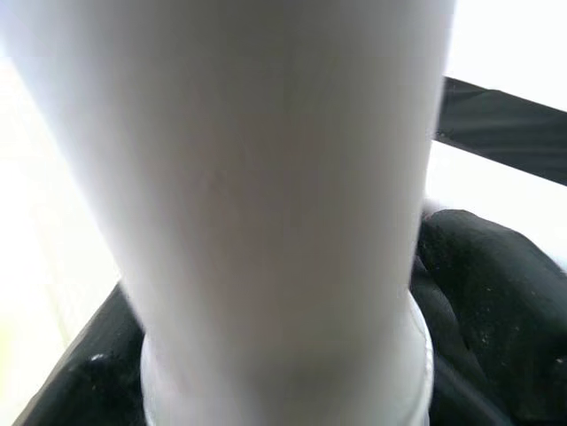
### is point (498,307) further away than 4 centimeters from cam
Yes.

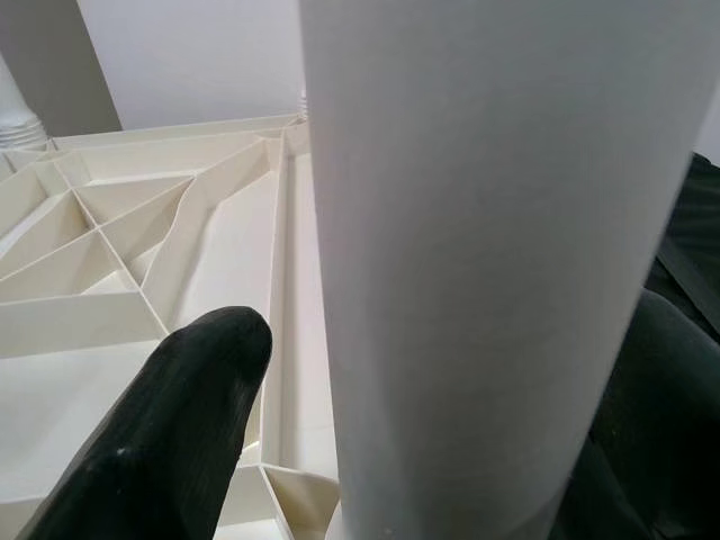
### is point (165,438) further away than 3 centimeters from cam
Yes.

